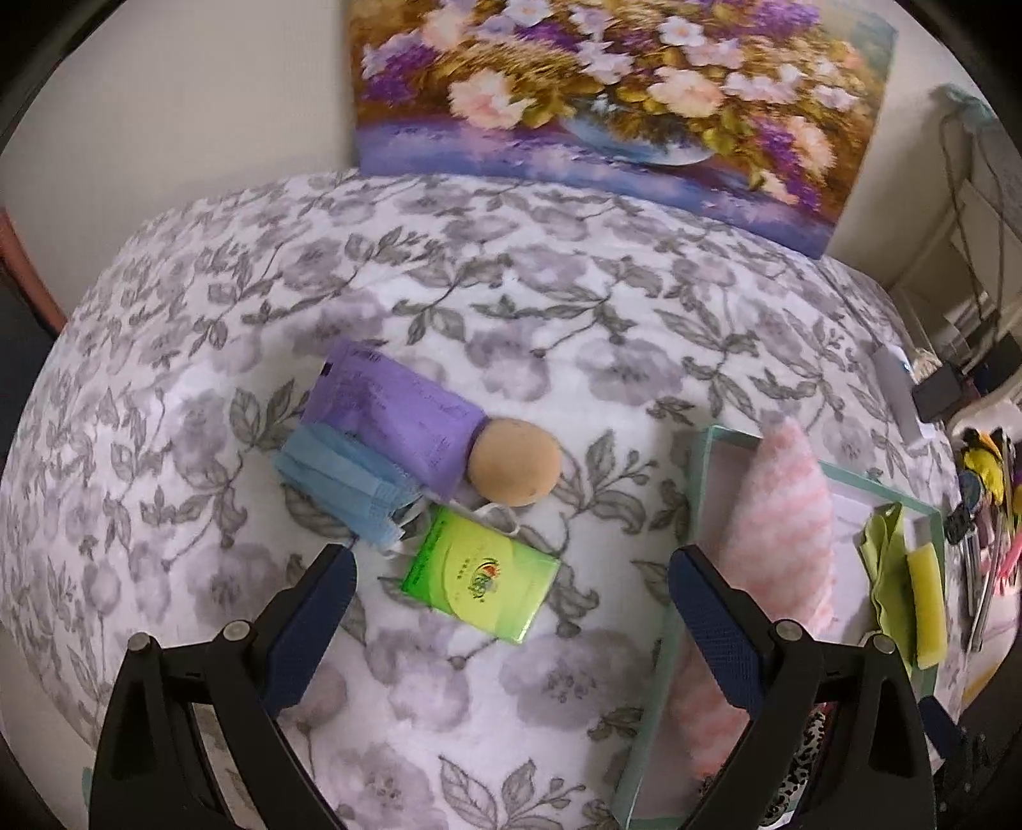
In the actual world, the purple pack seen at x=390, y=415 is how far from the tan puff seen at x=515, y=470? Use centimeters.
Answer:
The distance is about 7.1 cm.
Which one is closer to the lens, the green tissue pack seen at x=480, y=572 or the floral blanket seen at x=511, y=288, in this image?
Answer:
The green tissue pack, it seems.
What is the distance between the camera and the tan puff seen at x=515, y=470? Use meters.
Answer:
That's 0.208 m.
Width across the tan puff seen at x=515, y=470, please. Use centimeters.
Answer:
roughly 5.0 cm
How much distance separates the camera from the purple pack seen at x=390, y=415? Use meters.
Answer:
The camera is 0.193 m from the purple pack seen at x=390, y=415.
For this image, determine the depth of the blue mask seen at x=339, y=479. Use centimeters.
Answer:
Looks like 18.9 cm.
